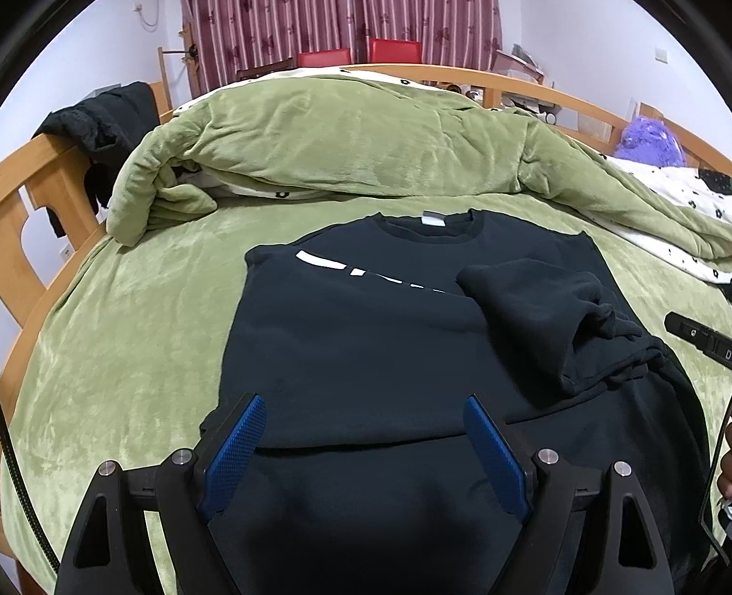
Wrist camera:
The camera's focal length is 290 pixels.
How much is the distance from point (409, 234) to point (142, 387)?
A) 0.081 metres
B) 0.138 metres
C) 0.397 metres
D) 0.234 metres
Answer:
C
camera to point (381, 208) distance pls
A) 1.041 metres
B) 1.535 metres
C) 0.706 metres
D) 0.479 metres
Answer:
D
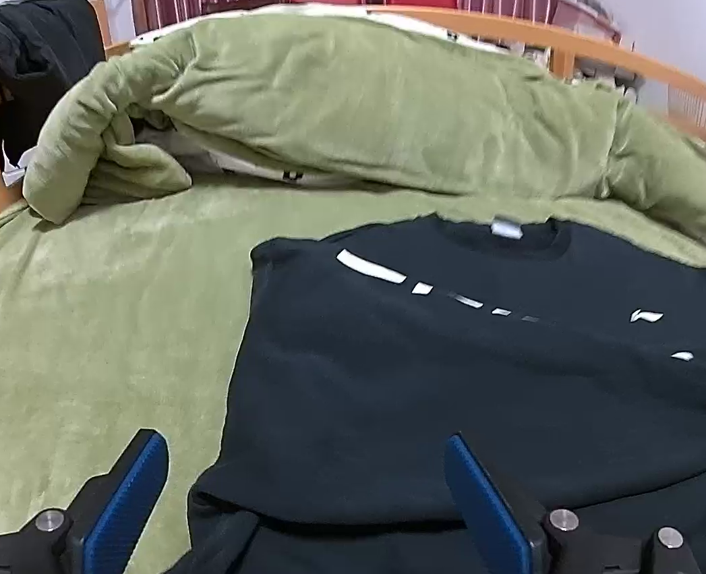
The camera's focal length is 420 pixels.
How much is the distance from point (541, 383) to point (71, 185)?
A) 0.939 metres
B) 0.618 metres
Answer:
B
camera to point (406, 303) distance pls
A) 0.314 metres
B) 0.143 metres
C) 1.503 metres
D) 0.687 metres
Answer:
A
